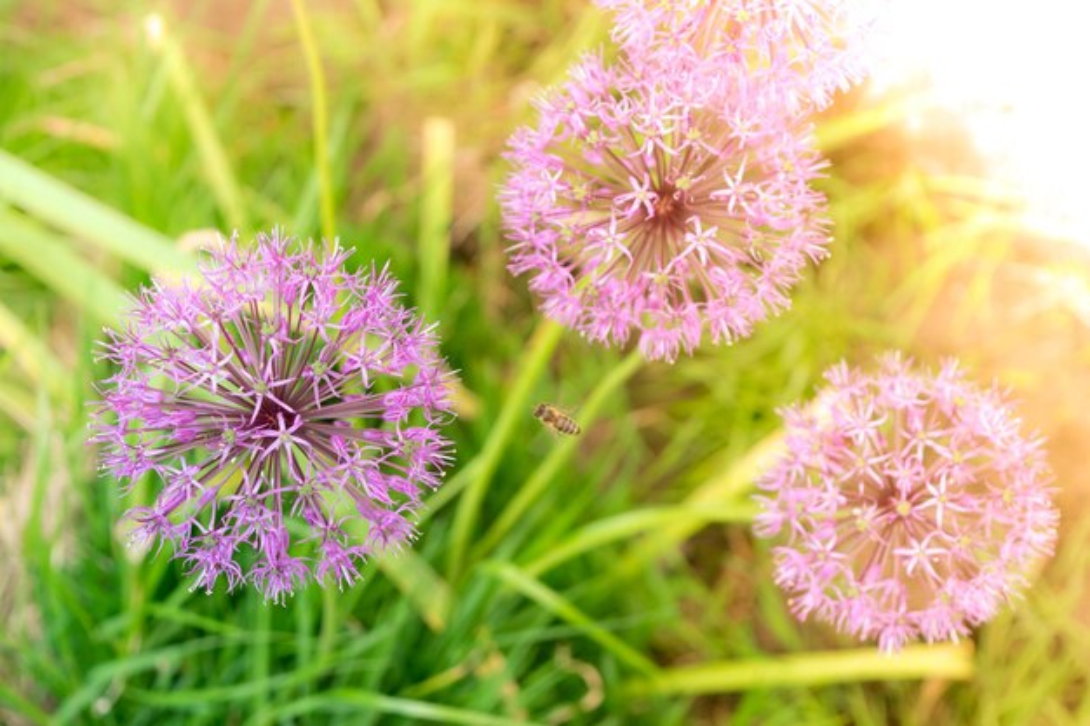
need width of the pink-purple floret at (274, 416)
About 3.7 inches
